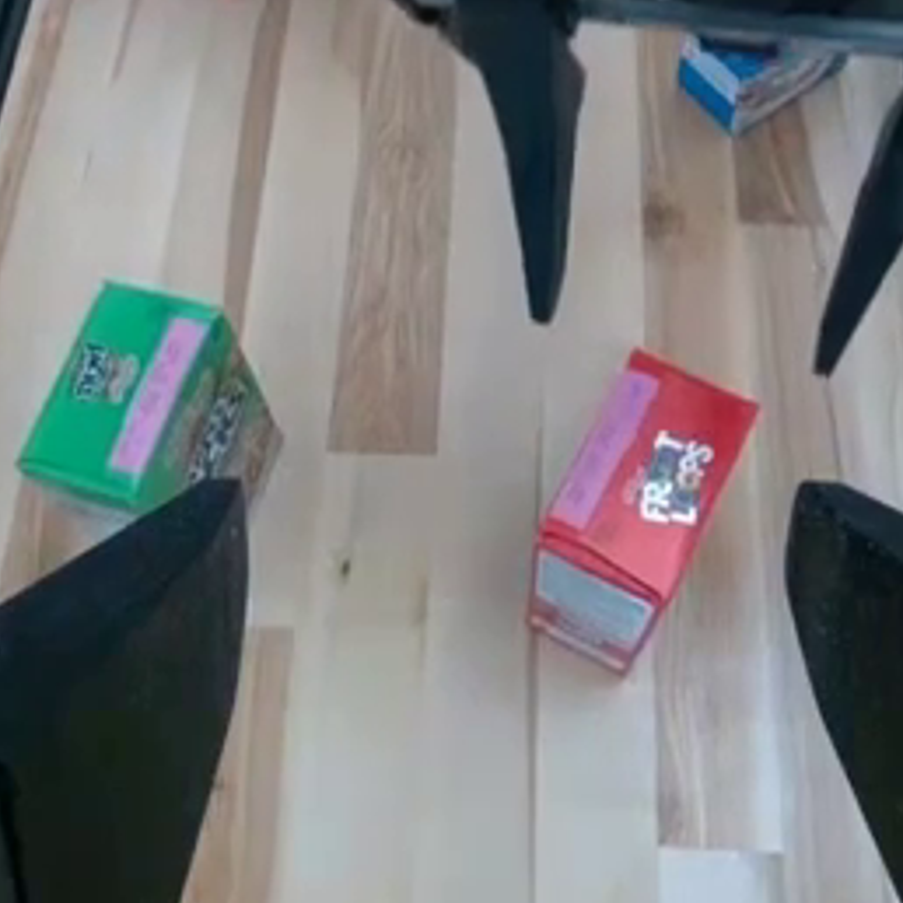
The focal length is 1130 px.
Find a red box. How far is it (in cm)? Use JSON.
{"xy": [628, 519], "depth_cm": 33.4}
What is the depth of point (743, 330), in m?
0.49
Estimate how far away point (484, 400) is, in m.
0.49
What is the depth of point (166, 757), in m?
0.08
